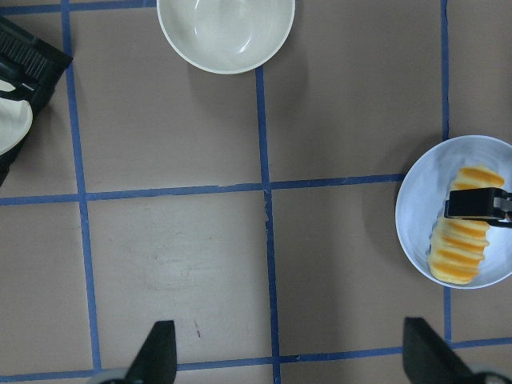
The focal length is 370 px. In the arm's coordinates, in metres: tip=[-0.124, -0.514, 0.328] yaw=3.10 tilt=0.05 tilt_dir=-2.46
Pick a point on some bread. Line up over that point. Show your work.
Bread: at (464, 244)
Spot straight below the gripper: (258, 218)
Gap right in the image ≈ 0.253 m
Gap up in the image ≈ -0.028 m
Image right, in the arm's axes = (cos(yaw), sin(yaw)) = (cos(3.10), sin(3.10)) = (-0.999, 0.042)
Image up, in the arm's axes = (-sin(yaw), cos(yaw)) = (-0.042, -0.999)
Move = gap right × image right + gap up × image up = 0.253 × (-0.999, 0.042) + (-0.028) × (-0.042, -0.999) = (-0.252, 0.039) m
New position = tip + move = (-0.124, -0.514) + (-0.252, 0.039) = (-0.376, -0.475) m
Length of the move = √((-0.252)² + 0.039²) = 0.255 m
Lined up already (within 0.02 m)? 0.255 ≥ 0.02, so no
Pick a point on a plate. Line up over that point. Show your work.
Plate: at (415, 204)
Spot straight below the gripper: (258, 218)
Gap right in the image ≈ 0.210 m
Gap up in the image ≈ 0.018 m
Image right, in the arm's axes = (cos(yaw), sin(yaw)) = (cos(3.10), sin(3.10)) = (-0.999, 0.042)
Image up, in the arm's axes = (-sin(yaw), cos(yaw)) = (-0.042, -0.999)
Move = gap right × image right + gap up × image up = 0.210 × (-0.999, 0.042) + 0.018 × (-0.042, -0.999) = (-0.211, -0.009) m
New position = tip + move = (-0.124, -0.514) + (-0.211, -0.009) = (-0.335, -0.523) m
Length of the move = √((-0.211)² + (-0.009)²) = 0.211 m
Lined up already (within 0.02 m)? 0.211 ≥ 0.02, so no
